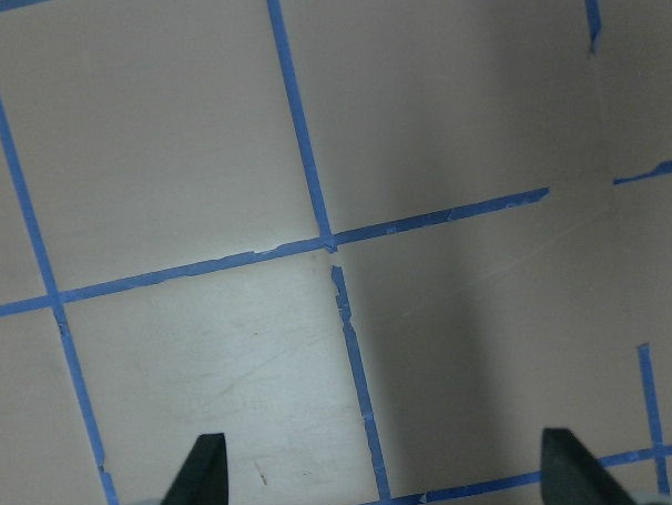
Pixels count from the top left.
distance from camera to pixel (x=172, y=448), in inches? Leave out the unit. 17.9
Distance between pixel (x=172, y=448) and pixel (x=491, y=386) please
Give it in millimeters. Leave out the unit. 285
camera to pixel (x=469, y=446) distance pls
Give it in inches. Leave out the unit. 17.6
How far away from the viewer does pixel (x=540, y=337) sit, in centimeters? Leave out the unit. 43.5
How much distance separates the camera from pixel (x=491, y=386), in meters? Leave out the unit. 0.440
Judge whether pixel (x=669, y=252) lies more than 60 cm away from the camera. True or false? false
